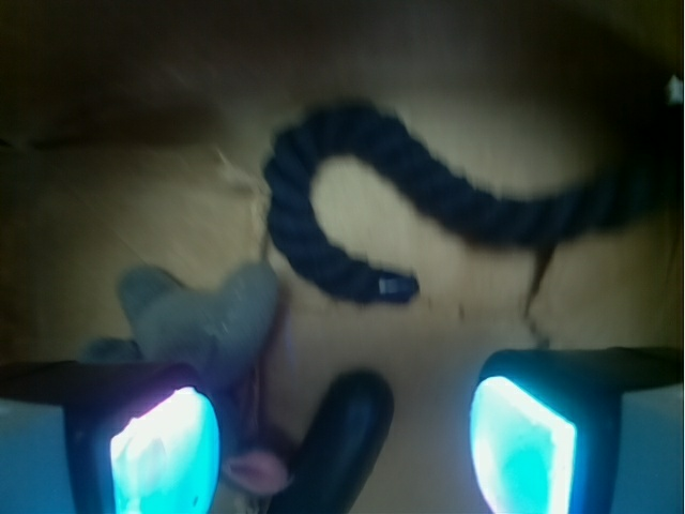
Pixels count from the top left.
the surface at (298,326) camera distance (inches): 5
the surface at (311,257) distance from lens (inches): 5
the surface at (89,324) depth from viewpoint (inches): 5
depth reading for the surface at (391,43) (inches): 4
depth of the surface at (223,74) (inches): 4
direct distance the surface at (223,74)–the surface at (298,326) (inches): 4
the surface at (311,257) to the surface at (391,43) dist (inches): 3
